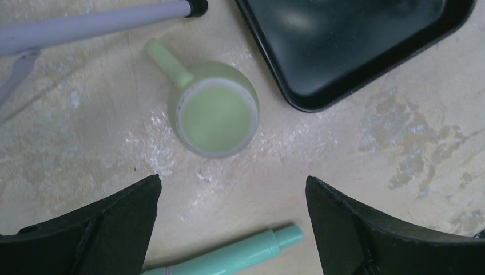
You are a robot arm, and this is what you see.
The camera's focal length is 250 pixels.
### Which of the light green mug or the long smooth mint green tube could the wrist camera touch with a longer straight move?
the long smooth mint green tube

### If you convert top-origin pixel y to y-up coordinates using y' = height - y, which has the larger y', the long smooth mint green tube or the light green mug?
the light green mug

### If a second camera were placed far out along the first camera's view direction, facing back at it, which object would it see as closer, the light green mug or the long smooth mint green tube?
the long smooth mint green tube

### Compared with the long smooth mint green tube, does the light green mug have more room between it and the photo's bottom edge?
yes

